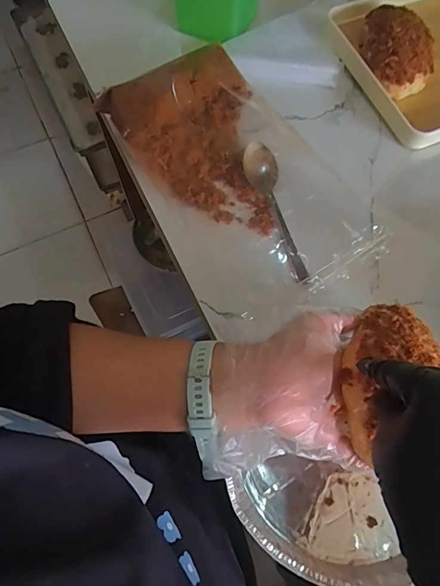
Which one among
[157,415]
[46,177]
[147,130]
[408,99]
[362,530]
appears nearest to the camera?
[157,415]

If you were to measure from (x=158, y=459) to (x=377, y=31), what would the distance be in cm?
55.2

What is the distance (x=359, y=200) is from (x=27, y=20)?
0.845 metres

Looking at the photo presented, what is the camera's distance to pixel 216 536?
0.333 meters

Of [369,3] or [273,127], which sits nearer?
[273,127]

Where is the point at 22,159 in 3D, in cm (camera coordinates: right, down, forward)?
(-74.4, -50.2, 158.5)

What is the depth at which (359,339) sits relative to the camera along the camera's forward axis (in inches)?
12.66

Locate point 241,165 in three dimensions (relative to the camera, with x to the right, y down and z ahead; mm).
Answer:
(24, -147, 485)

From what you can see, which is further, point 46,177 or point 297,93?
point 46,177

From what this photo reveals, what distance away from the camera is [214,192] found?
47.7cm

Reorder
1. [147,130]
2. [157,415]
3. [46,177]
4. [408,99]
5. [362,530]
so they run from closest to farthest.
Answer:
[157,415] < [362,530] < [147,130] < [408,99] < [46,177]

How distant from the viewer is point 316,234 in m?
0.459

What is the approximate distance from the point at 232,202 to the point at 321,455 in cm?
29.5

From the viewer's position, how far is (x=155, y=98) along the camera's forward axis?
448 mm

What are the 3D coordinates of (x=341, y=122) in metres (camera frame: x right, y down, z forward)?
(0.152, -0.214, 0.528)

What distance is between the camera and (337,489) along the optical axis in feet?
1.214

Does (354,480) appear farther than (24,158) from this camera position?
No

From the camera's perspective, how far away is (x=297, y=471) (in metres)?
0.375

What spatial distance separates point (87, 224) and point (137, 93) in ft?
3.522

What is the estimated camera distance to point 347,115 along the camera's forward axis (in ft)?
1.742

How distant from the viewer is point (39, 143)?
155.9 cm

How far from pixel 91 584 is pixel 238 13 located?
62.2 centimetres

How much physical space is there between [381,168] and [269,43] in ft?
0.778
